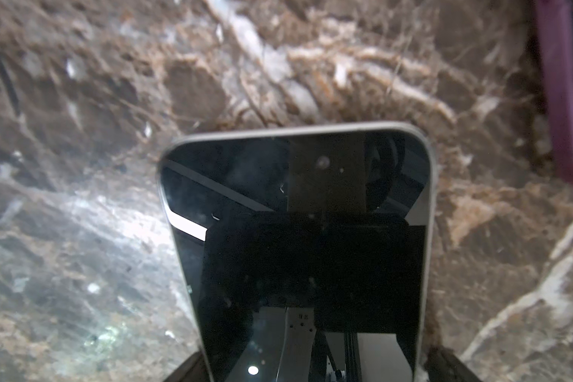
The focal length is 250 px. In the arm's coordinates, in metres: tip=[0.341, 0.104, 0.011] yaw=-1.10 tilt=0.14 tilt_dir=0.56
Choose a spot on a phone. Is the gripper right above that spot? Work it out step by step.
Phone: pixel (298, 211)
Spot straight below the gripper: (317, 364)
Error right in the picture ≈ -0.005 m
Error up in the picture ≈ 0.055 m
Picture right, in the arm's axes = (cos(yaw), sin(yaw)) = (cos(-1.10), sin(-1.10)) = (0.454, -0.891)
Picture up, in the arm's axes = (-sin(yaw), cos(yaw)) = (0.891, 0.454)
Move = error right × picture right + error up × picture up = -0.005 × (0.454, -0.891) + 0.055 × (0.891, 0.454) = (0.047, 0.029) m
Target = tip + move = (0.341, 0.104) + (0.047, 0.029) = (0.388, 0.133) m
Length of the move = √(0.047² + 0.029²) = 0.055 m
Lined up (within 0.02 m)? 0.055 ≥ 0.02, so no
